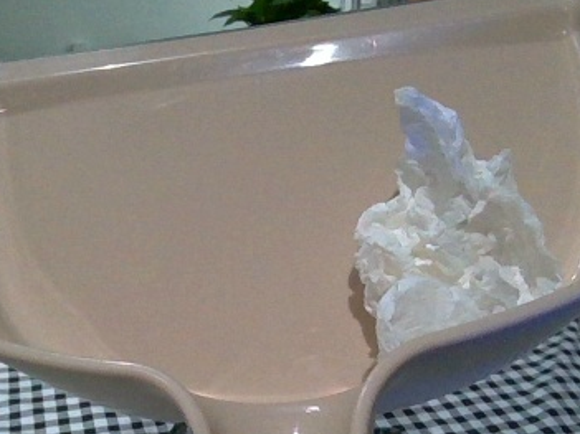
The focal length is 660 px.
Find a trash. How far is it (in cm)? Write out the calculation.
Location: (450, 243)
Edge pixels: (354, 236), (515, 176)
Apparent size = sqrt((515 - 354)^2 + (236 - 176)^2) = 172 px
Physical size: about 4.0 cm
Depth = focal length * physical size / apparent size = 660 * 4.0 / 172 = 15.3 cm
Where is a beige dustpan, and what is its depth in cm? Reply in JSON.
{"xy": [162, 202], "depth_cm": 19.7}
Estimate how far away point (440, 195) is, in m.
0.16
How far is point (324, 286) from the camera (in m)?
0.17
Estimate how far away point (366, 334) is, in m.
0.16
